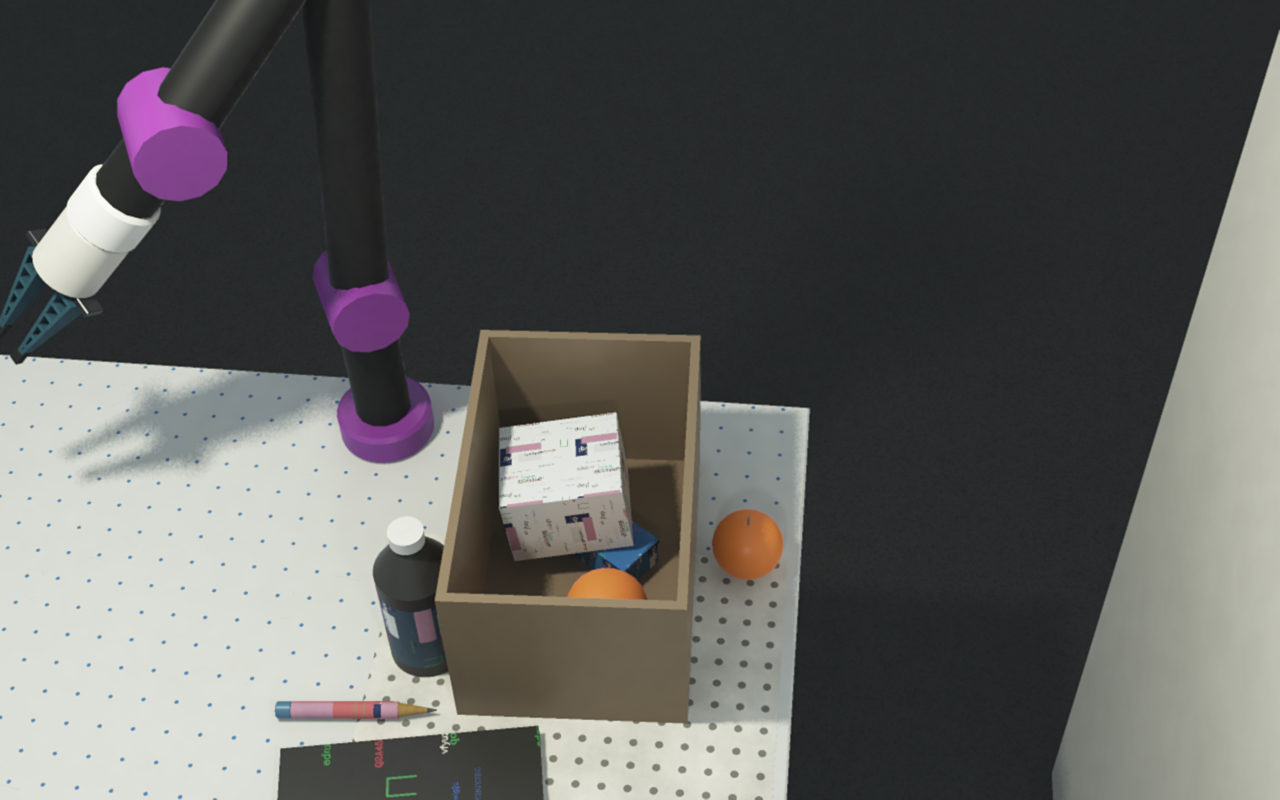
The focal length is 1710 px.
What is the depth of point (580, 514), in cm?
150.8
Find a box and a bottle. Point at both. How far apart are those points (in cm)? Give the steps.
Box: at (564, 487), depth ~ 150.2 cm
Bottle: at (411, 598), depth ~ 141.9 cm
Difference across the image ~ 15.2 cm
Depth difference = 150.2 - 141.9 = 8.3 cm
Straight-line distance = sqrt(difference across the image**2 + depth difference**2) = sqrt(15.2**2 + 8.3**2) = 17.3 cm
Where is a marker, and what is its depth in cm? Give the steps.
Pixel: (346, 710)
Edge pixels: (275, 709), (436, 709)
Size in the image = 436 - 275 = 161 px
Actual size ~ 13.9 cm
Depth = focal length * actual size / size in the image = 1710 * 13.9 / 161 = 147.6 cm
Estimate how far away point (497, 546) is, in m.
1.597
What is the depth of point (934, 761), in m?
2.209
